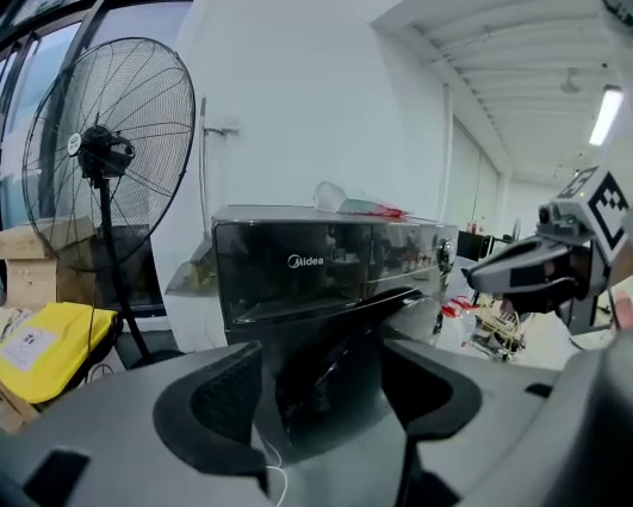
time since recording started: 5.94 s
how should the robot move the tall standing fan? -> grip the pole, keep it upright
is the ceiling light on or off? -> the ceiling light is on.
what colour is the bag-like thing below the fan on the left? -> it's bright yellow with some black.
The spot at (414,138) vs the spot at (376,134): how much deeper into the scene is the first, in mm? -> About 179 mm
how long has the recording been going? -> 5.94 s
